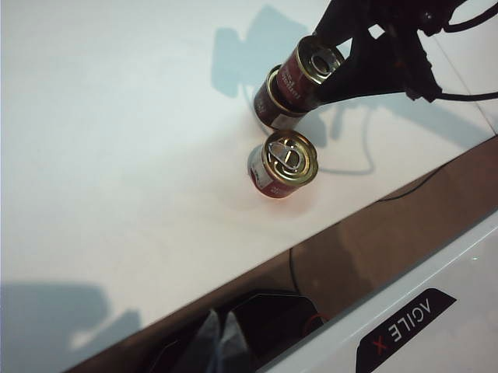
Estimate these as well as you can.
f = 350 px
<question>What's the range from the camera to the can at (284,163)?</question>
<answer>Approximately 30.2 cm.</answer>
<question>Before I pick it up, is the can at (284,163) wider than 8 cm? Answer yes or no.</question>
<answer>No.</answer>
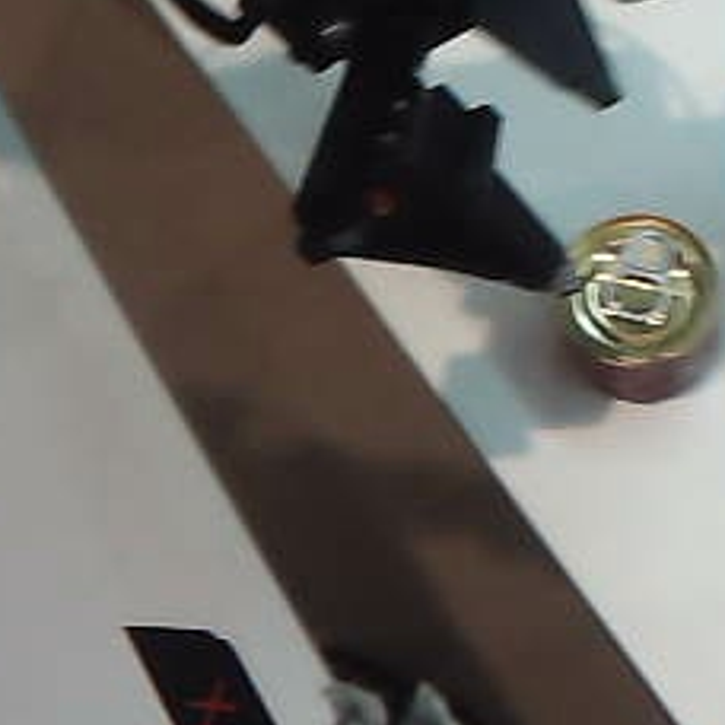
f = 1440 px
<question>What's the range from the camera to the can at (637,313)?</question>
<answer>Approximately 46.7 cm.</answer>
